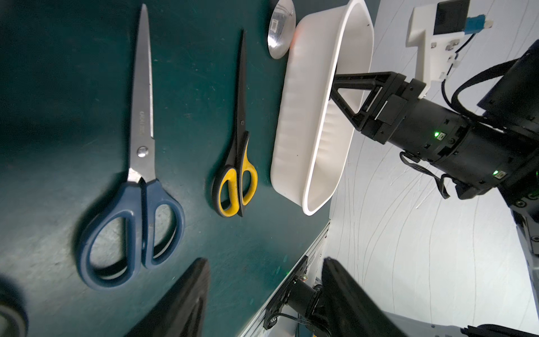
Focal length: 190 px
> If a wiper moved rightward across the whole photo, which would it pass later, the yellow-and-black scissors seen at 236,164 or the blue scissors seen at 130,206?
the yellow-and-black scissors
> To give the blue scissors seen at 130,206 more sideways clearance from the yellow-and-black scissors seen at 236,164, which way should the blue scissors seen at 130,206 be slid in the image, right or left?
left
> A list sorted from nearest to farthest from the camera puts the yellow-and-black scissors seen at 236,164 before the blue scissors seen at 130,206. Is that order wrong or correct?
wrong
